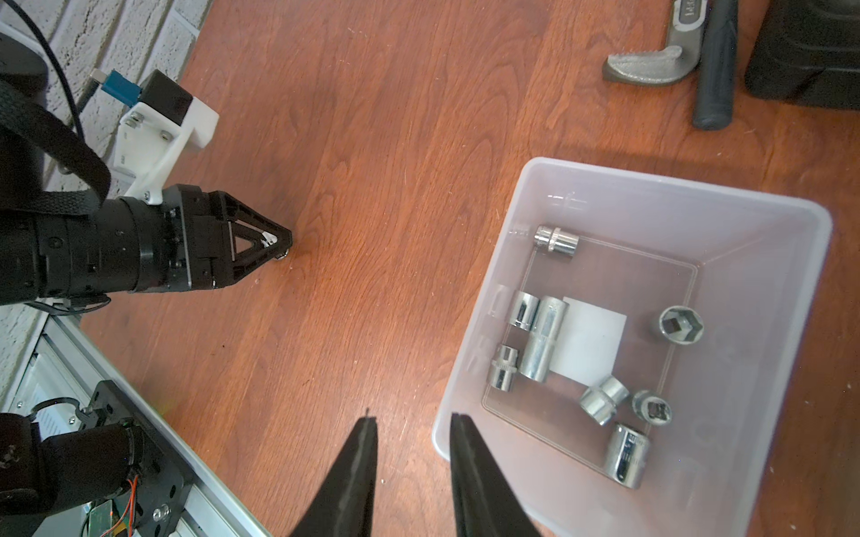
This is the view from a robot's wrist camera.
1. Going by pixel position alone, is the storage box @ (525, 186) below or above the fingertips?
above
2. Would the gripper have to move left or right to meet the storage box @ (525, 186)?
right
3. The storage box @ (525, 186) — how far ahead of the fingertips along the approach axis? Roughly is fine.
9 cm
